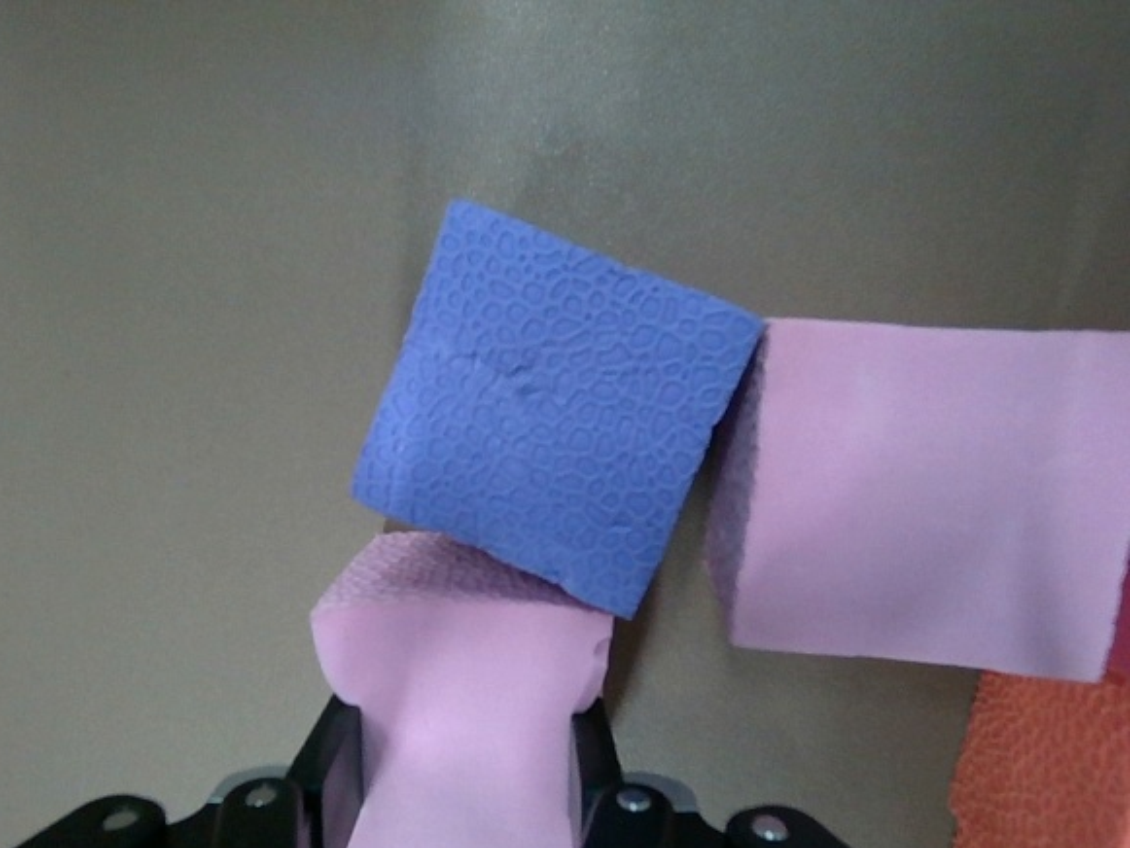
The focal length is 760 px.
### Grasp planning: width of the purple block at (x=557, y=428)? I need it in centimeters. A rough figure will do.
6 centimeters

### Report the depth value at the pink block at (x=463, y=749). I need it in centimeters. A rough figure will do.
14 centimeters

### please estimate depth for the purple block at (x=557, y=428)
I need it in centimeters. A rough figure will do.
14 centimeters

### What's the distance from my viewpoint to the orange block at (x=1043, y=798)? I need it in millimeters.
155 millimeters

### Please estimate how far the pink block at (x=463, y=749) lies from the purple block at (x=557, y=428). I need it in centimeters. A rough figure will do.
6 centimeters

